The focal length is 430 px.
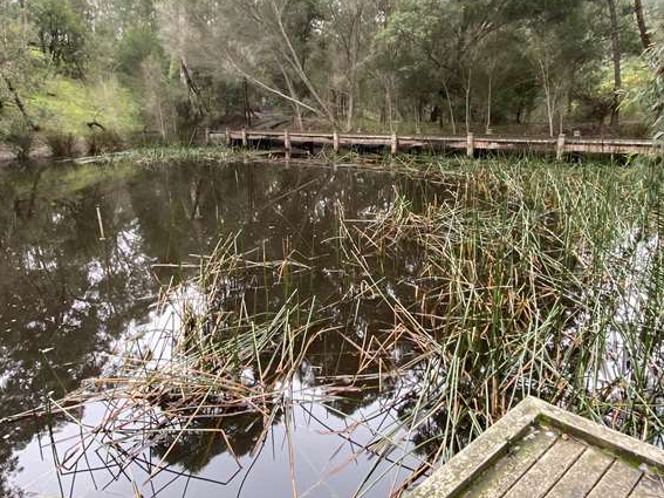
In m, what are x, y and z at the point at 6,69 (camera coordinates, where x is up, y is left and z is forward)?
(5.78, 10.52, 12.71)

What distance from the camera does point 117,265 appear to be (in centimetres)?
470

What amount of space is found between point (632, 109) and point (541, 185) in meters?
11.4

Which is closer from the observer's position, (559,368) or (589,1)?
(559,368)

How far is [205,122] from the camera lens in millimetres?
20311

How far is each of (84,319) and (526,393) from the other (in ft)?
10.7

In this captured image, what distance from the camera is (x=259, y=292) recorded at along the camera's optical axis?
390 cm

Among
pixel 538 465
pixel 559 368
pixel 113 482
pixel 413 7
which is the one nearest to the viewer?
pixel 538 465

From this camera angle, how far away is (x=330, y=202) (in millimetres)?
7447

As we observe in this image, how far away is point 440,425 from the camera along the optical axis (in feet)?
7.50

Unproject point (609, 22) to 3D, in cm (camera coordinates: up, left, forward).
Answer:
(643, -780, 1229)

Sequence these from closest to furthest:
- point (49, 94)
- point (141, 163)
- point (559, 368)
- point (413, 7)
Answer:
1. point (559, 368)
2. point (413, 7)
3. point (141, 163)
4. point (49, 94)

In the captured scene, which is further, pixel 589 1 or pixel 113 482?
pixel 589 1

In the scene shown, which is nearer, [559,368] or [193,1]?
[559,368]

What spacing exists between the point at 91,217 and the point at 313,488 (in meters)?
6.39

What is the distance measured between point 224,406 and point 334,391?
2.14 ft

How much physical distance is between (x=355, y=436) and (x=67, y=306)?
2.87 m

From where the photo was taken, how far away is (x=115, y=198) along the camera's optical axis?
8228mm

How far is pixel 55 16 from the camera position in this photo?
17287 mm

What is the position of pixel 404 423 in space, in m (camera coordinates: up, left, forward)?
(-0.84, -0.34, 2.22)

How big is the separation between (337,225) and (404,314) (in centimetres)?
282

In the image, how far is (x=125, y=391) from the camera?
7.49ft

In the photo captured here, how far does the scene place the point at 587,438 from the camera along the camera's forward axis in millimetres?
1574
